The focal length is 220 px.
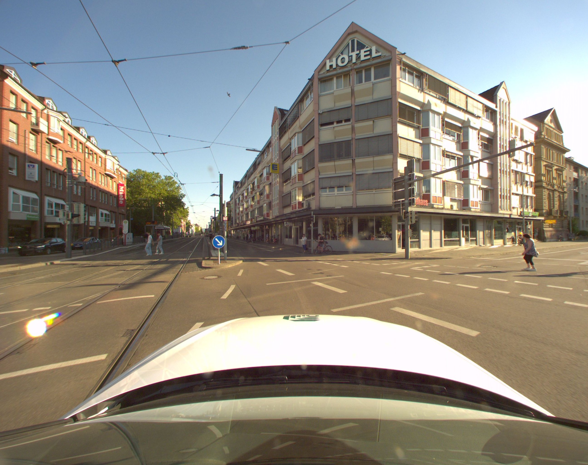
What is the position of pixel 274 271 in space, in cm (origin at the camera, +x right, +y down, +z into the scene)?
(-98, 163, 905)

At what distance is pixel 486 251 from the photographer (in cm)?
1887

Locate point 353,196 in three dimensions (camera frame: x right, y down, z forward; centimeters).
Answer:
(475, -293, 1905)

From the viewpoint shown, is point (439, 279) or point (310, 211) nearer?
point (439, 279)

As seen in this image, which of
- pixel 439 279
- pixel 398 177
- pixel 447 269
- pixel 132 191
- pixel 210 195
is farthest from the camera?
pixel 132 191

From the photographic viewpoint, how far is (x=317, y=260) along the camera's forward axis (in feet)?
42.1

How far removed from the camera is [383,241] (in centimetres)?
1871

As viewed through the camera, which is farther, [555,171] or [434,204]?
[555,171]

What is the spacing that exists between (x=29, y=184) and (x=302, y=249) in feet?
101

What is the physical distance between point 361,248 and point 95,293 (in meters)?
17.4

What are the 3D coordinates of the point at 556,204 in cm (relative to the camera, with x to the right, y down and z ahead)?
(4248, -427, 3619)

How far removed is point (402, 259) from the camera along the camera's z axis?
14143 millimetres

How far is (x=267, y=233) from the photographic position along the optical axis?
36.4 m

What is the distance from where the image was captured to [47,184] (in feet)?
89.8

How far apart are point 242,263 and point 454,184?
22.2m

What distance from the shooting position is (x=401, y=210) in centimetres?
1564

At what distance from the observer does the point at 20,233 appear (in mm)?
31793

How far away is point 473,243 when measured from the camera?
2405 centimetres

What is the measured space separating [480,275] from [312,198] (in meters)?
15.8

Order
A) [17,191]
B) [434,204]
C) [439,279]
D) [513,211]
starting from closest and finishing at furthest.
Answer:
[439,279] → [434,204] → [17,191] → [513,211]

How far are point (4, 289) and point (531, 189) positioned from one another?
4867 centimetres

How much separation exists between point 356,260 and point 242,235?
173ft
